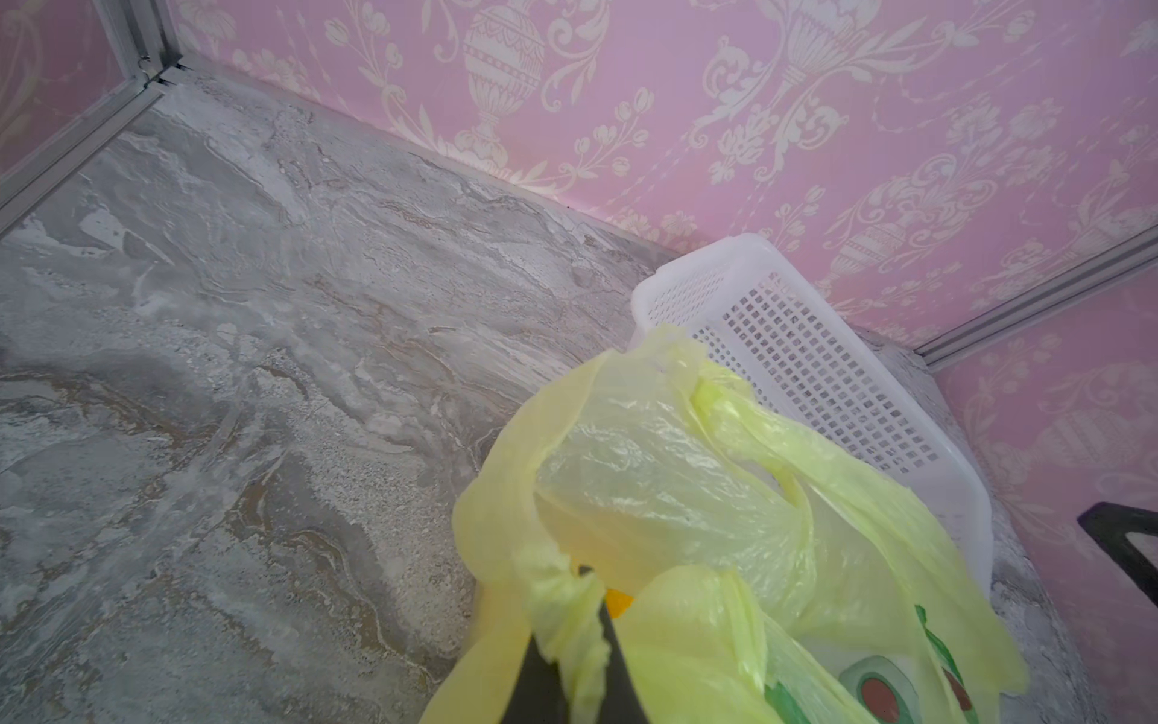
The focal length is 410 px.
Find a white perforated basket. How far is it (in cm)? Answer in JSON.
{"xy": [733, 292], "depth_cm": 50.0}
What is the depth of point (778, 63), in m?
0.417
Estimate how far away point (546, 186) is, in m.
0.530
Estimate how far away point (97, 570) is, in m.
0.209
